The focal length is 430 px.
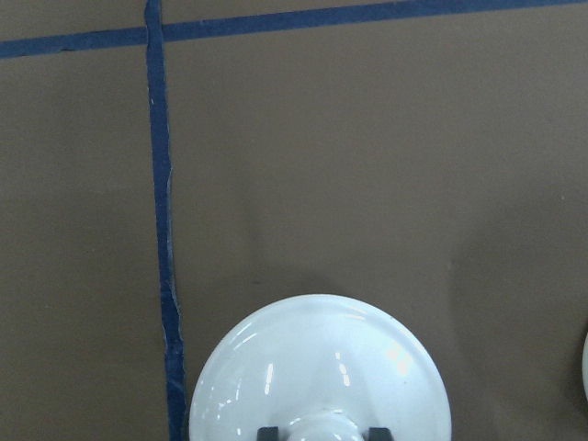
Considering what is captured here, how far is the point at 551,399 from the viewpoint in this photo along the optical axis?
0.205 meters

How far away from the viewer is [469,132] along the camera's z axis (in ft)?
0.712

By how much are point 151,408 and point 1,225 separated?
12.0cm

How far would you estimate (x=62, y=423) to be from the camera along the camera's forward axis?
0.685 feet

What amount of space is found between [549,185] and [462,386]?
0.109 meters

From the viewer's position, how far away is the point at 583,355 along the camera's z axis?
204 millimetres

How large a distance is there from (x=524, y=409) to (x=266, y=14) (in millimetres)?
237

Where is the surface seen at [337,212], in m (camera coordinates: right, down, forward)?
(0.022, -0.005, 0.215)

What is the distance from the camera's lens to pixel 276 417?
0.594 ft

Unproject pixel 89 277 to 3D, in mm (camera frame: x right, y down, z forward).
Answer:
(-103, 28, 215)

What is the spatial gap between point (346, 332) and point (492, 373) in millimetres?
78

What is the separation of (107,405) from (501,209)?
0.218 metres

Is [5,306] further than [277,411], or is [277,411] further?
[5,306]

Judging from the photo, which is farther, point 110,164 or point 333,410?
point 110,164

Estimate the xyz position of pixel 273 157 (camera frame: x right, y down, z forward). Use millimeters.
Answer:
(-11, -33, 218)

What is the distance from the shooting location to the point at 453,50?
0.221m

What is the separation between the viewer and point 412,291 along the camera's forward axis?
21.1cm

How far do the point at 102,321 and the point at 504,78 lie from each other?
23.9 centimetres

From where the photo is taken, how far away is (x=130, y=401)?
0.685ft

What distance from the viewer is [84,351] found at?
8.33 inches

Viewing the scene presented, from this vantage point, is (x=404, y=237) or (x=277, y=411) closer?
(x=277, y=411)
